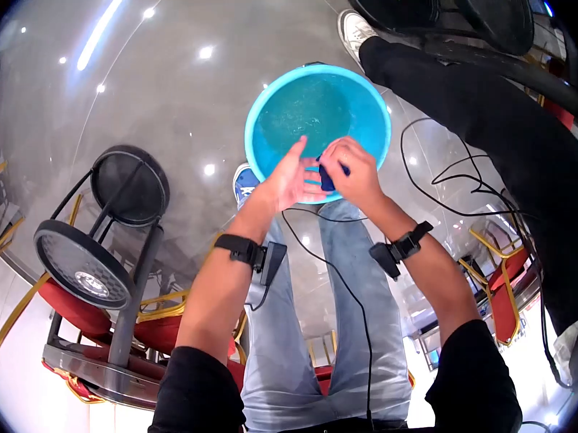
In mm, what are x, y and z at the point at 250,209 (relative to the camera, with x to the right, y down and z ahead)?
(-58, -10, 337)

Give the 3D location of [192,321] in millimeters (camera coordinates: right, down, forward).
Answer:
(-129, 140, 254)

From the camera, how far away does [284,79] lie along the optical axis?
34.7 centimetres

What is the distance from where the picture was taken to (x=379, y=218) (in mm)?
354

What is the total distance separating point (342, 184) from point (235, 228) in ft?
0.593

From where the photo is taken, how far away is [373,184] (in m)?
0.340

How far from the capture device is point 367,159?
324 mm

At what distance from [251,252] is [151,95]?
596mm

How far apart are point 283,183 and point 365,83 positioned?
0.271 meters

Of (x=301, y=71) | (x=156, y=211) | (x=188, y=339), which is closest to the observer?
(x=188, y=339)

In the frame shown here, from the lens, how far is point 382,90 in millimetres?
627

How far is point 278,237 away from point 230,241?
0.423 metres

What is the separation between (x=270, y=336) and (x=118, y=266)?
38.9 centimetres

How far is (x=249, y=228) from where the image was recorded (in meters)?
0.329

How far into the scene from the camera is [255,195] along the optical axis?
1.133ft

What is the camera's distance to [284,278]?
0.608 m

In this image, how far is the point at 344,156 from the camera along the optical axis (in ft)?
1.071

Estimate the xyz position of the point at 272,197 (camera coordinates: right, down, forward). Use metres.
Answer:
(-0.027, -0.031, 0.358)

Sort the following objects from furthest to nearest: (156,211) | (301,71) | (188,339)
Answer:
(156,211) → (301,71) → (188,339)

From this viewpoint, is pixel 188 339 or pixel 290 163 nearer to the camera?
pixel 188 339

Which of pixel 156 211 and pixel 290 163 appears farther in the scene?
pixel 156 211

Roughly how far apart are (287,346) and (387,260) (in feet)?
0.894
